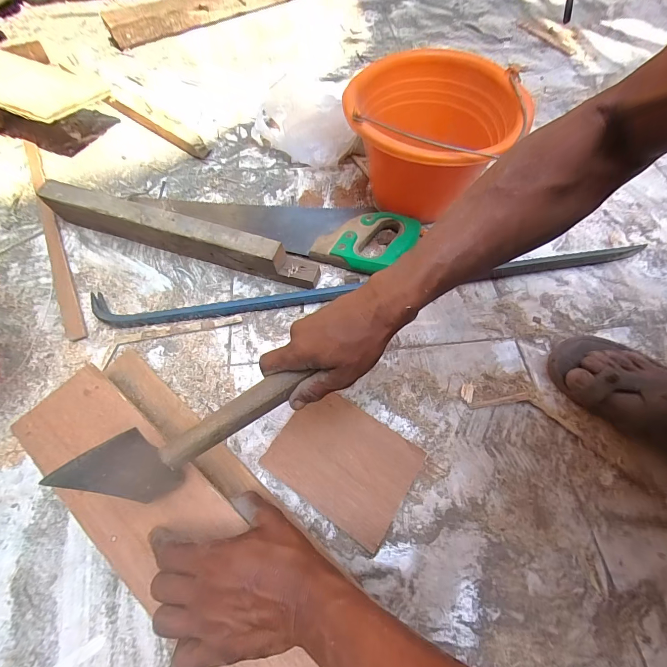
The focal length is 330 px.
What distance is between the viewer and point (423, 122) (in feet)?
1.856

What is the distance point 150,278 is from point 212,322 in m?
0.139

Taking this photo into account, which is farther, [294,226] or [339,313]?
[294,226]

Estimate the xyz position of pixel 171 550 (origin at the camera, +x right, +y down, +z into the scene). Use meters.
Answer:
(-0.131, 0.175, 0.269)

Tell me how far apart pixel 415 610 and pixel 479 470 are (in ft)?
0.517

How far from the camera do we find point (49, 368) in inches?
17.50

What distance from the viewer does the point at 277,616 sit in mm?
249

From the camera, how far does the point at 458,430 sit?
1.346 feet

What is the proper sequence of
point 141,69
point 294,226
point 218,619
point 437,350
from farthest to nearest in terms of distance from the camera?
1. point 141,69
2. point 294,226
3. point 437,350
4. point 218,619

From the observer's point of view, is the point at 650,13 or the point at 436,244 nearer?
the point at 436,244

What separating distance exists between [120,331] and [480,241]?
46.8 cm

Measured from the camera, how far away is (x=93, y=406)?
0.364 meters

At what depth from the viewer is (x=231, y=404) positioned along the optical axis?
1.014ft

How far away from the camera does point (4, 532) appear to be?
35.9 cm

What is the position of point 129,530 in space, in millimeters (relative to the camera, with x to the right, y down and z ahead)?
(-191, 184, 310)

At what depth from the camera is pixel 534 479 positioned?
38.3 cm

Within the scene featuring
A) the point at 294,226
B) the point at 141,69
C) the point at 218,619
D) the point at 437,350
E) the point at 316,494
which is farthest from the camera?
the point at 141,69

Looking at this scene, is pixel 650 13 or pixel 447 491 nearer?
pixel 447 491

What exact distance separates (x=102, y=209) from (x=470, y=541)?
0.655m

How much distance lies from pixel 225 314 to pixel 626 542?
544 millimetres

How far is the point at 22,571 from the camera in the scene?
342 millimetres

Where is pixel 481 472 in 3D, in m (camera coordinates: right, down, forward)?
(0.173, 0.162, 0.388)

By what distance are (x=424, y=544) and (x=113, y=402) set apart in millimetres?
371
